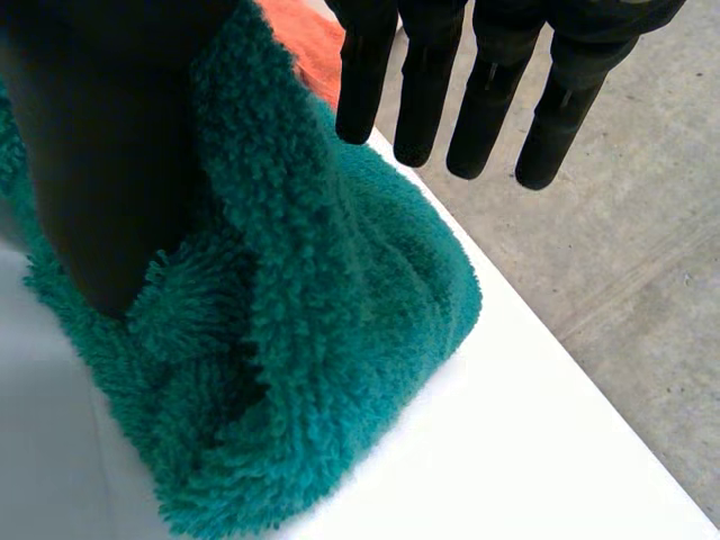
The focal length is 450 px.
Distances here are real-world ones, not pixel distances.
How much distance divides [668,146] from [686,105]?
50mm

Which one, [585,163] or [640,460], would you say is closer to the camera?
[640,460]

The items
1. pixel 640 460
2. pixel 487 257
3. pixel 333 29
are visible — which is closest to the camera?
pixel 640 460

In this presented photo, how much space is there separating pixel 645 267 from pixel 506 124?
0.271m

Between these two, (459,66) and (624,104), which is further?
(459,66)

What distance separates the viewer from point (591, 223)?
1.792 feet

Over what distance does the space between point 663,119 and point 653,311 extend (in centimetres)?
22.7

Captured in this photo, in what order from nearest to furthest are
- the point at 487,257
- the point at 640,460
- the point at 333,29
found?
1. the point at 640,460
2. the point at 333,29
3. the point at 487,257

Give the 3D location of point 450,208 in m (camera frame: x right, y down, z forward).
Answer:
(0.142, -0.087, 0.669)

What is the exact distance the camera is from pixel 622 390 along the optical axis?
0.496 meters

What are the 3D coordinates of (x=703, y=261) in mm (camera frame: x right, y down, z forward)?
(374, -5, 472)

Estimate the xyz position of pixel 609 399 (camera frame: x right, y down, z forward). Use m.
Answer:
(0.289, 0.153, 0.502)

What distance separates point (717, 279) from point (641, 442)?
190 mm

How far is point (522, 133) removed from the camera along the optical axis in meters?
0.621

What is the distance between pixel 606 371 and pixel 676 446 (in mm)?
94

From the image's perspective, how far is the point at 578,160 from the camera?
0.568 m

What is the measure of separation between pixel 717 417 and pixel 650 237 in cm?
19.8

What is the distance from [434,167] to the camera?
700 millimetres

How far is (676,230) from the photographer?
0.491m

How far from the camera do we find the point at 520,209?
604 millimetres

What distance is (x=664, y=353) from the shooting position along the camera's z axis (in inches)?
18.83

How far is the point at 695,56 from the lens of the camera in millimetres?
509

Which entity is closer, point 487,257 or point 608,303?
point 608,303
